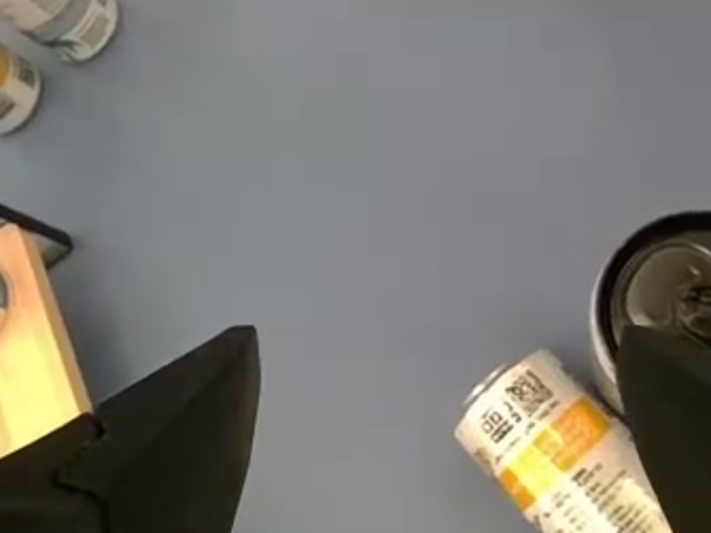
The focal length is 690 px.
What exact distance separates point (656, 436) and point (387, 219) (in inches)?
11.56

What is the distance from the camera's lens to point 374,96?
406 millimetres

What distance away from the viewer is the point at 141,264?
0.422 metres

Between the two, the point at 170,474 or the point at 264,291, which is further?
the point at 264,291

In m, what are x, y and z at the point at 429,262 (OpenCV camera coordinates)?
(0.040, -0.003, 0.368)

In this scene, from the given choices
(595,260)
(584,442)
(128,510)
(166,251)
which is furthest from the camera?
(166,251)

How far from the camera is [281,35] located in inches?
17.20

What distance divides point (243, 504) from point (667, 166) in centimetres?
27.9

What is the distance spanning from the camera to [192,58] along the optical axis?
0.451 m

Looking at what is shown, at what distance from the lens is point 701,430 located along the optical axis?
0.083 m

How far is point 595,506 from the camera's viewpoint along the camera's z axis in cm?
26.3

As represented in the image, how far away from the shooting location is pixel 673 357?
91 mm

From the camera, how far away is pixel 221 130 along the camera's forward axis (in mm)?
431

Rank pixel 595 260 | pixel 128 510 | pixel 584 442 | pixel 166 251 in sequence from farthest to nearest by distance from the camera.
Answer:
pixel 166 251 > pixel 595 260 > pixel 584 442 > pixel 128 510

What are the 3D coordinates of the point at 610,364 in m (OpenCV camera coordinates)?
(0.069, 0.026, 0.185)

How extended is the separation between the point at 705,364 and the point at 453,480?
0.262 meters

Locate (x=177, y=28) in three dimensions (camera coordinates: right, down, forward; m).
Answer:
(-0.121, -0.161, 0.461)

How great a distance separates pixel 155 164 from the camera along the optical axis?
438mm

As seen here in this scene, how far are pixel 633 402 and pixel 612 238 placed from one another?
261mm

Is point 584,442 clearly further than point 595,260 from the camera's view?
No

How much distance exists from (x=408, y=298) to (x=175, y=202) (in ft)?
0.532

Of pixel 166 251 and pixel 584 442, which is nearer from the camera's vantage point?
pixel 584 442

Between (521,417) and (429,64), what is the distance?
21.9 cm
